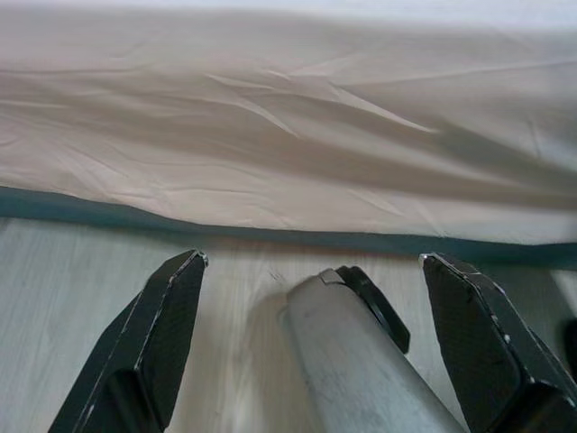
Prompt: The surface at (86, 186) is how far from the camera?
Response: About 36.3 centimeters

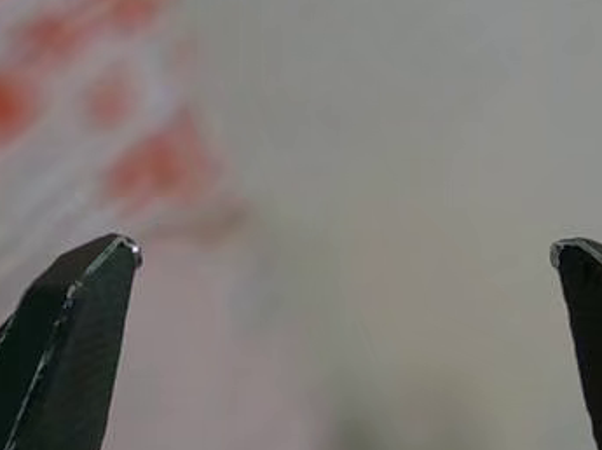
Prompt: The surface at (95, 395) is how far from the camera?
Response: About 9.4 centimeters

